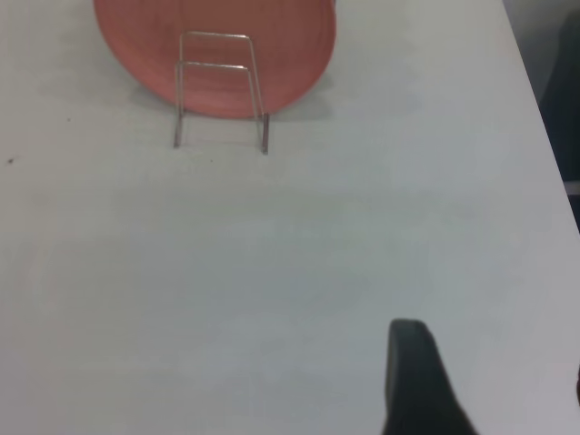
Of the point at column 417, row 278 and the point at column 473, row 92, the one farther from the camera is the point at column 473, row 92.
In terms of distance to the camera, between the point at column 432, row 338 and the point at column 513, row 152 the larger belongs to the point at column 513, row 152.
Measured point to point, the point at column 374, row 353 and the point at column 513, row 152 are 10.0 inches apart.
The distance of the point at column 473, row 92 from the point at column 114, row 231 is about 15.3 inches.
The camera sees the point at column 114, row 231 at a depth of 19.0 inches.
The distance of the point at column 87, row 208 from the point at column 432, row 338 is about 12.4 inches.
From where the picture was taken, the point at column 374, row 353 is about 17.2 inches away.
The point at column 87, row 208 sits 19.4 inches from the camera.
